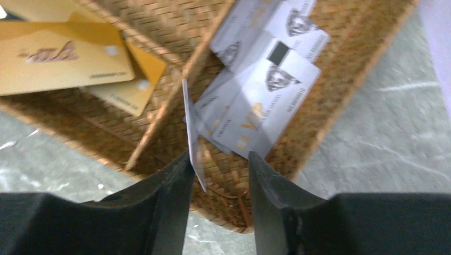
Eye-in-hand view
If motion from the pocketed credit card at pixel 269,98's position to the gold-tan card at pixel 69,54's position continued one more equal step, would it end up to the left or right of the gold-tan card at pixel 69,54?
left
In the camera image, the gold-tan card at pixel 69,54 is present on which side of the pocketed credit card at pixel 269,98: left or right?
left
